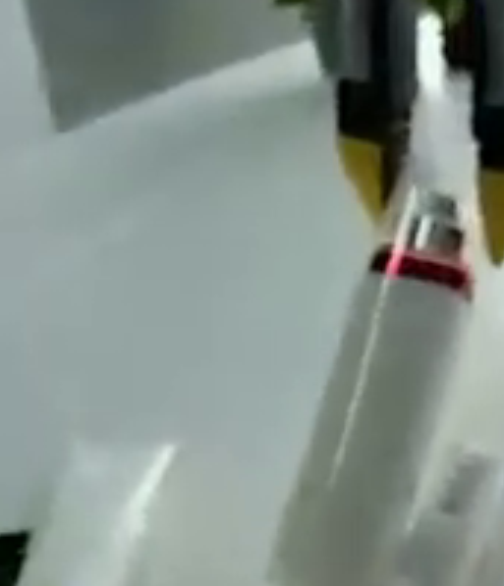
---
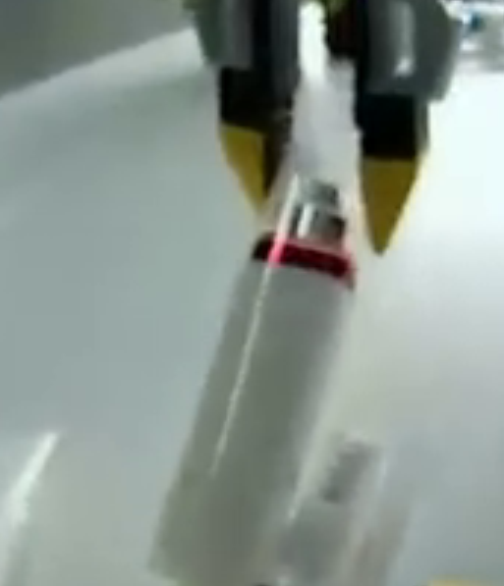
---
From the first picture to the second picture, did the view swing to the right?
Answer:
Yes.
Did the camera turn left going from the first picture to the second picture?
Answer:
No.
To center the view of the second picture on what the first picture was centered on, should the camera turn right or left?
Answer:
Left.
